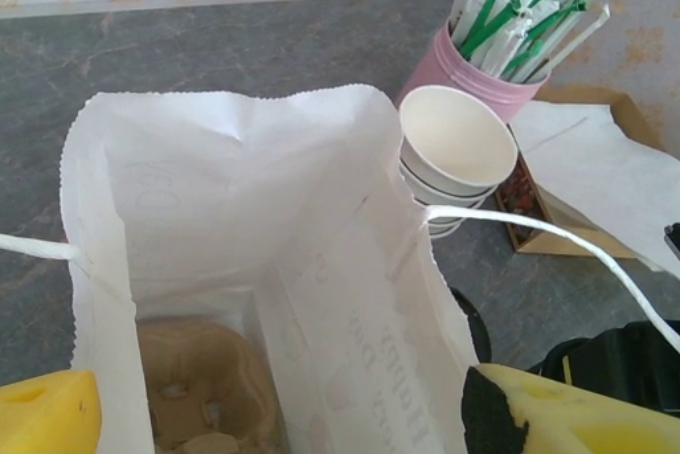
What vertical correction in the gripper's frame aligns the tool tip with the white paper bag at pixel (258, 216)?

5.2 cm down.

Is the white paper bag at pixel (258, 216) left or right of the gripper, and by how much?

1.0 cm left.

